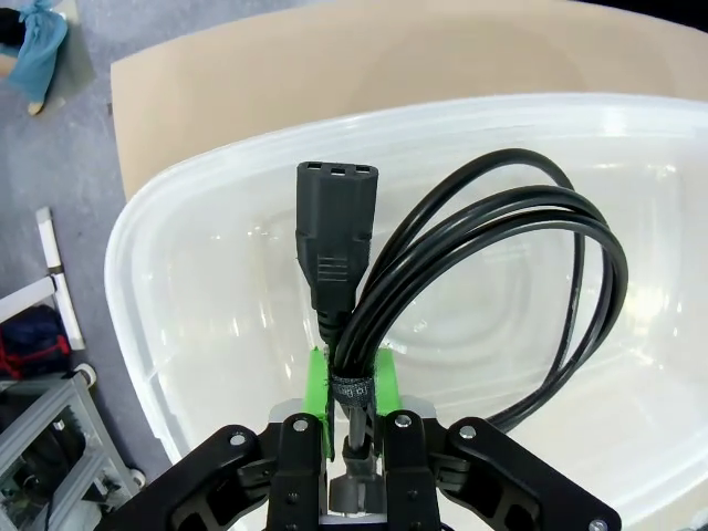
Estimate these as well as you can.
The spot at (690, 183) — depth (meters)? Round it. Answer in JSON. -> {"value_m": 0.20}
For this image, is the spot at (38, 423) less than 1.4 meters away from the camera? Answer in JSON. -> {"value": true}
